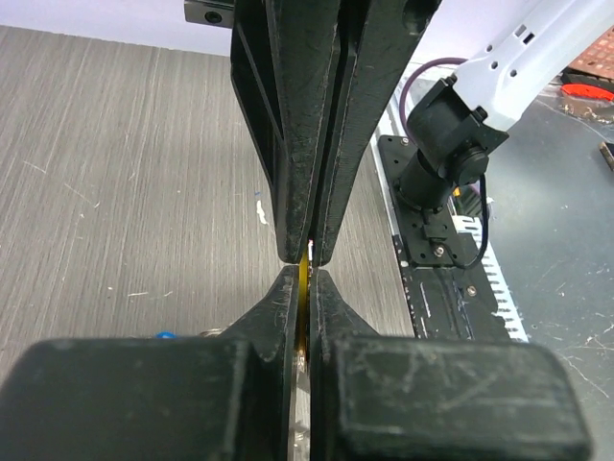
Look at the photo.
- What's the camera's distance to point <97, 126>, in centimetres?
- Somewhere near 43.7 centimetres.
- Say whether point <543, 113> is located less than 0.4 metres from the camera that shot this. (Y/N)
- N
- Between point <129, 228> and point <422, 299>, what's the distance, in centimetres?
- approx 31.3 centimetres
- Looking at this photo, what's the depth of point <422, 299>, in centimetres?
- Approximately 40.2 centimetres.
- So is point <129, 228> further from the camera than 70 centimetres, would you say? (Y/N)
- N
